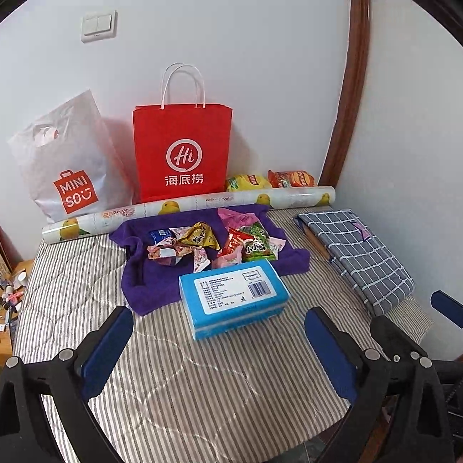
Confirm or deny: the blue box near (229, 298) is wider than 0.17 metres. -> No.
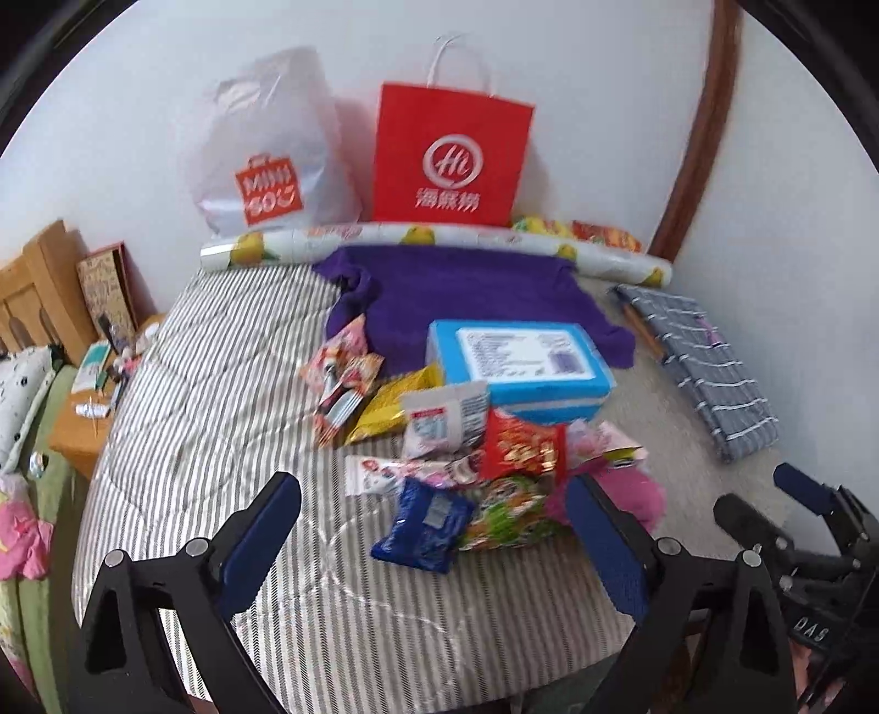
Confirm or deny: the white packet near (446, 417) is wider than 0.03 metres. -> Yes.
